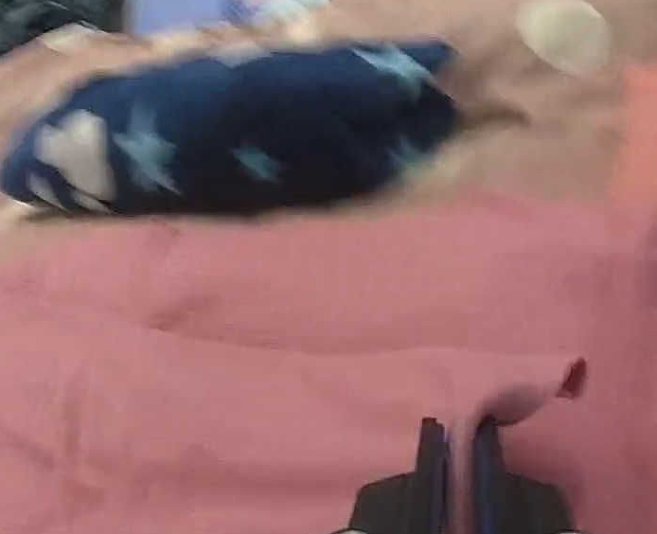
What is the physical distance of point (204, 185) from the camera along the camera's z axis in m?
0.34

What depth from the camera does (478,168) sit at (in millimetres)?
323

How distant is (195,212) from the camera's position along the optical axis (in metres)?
0.35

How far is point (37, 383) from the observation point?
0.24 metres

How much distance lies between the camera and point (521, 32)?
406mm

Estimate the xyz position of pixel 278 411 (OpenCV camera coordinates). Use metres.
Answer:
(-0.016, 0.044, 0.174)

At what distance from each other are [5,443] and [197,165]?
0.612ft

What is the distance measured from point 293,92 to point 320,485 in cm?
20.5

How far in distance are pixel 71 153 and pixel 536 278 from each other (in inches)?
13.88

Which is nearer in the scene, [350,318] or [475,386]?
[475,386]

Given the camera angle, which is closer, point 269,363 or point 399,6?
point 269,363

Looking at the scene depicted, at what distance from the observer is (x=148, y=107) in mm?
351

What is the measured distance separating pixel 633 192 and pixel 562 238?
9.1 centimetres

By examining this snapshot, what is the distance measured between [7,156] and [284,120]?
327 millimetres

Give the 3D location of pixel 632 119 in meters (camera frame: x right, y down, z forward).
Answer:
(0.194, -0.099, 0.331)

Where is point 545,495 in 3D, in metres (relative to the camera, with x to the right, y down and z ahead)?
(0.037, 0.041, 0.091)

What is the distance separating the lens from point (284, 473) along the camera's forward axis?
15.6 cm

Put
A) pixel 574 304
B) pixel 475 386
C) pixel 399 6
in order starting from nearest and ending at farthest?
pixel 475 386
pixel 574 304
pixel 399 6

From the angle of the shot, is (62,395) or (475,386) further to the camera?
(62,395)

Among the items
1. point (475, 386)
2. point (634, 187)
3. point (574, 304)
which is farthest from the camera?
point (634, 187)

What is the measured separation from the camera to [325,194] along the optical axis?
11.97 inches

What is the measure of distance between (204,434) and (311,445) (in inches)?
1.64

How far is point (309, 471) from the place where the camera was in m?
0.15
